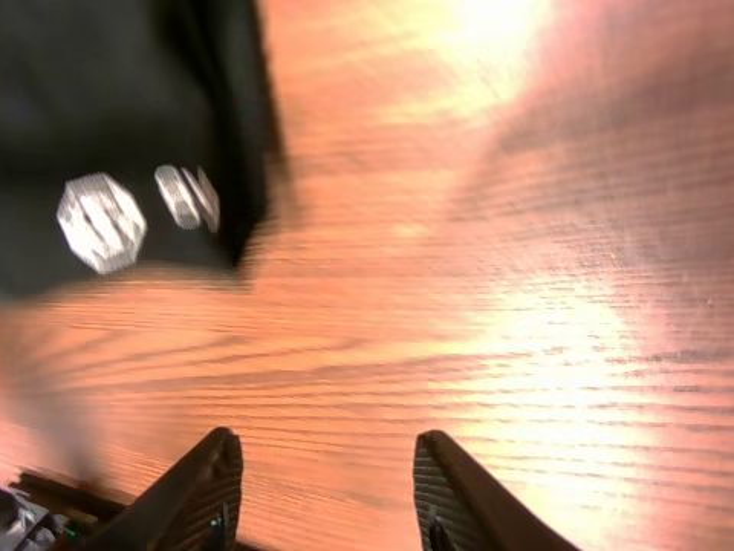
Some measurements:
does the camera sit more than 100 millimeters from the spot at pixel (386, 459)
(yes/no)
yes
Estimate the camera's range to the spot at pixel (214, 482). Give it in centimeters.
7.9 centimeters
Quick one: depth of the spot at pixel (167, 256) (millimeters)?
247 millimeters
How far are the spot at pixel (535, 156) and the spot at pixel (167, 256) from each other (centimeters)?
18.1 centimeters
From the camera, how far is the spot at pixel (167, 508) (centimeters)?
6.1 centimeters
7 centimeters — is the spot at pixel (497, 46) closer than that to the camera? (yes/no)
no
